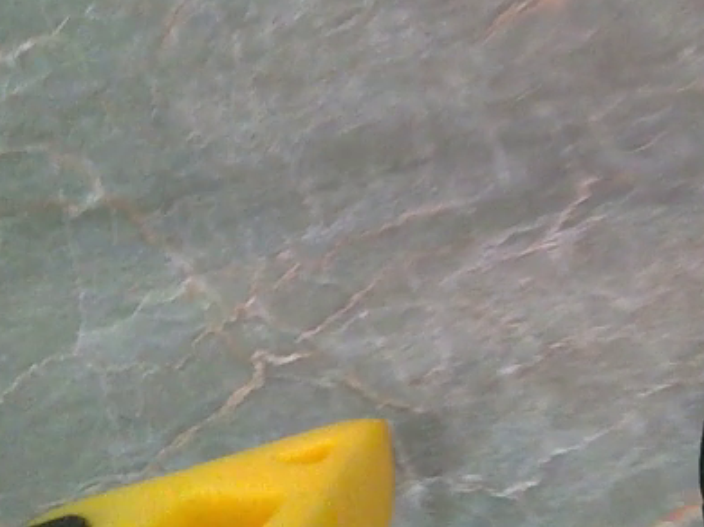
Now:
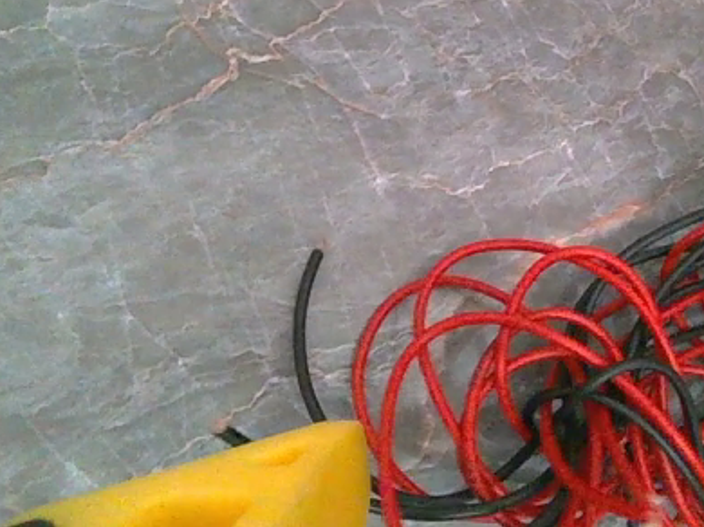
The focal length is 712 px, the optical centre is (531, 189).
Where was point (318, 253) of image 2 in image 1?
out of view
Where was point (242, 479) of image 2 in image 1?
on the gripper
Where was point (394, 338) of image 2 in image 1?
out of view
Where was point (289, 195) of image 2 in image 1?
hidden
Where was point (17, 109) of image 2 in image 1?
[42, 448]
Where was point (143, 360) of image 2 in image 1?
out of view
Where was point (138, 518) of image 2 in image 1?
on the gripper
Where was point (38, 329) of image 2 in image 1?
out of view
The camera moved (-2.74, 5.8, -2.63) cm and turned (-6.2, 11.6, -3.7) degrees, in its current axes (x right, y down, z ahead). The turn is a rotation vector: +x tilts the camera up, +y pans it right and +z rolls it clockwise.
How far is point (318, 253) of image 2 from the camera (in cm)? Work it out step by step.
Match in image 1: out of view, so can't triangulate
Depth by eye ≈ 19.7 cm
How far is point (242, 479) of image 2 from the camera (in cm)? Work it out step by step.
Match in image 1: it moves with the camera, so can't triangulate
Depth by eye ≈ 7.4 cm
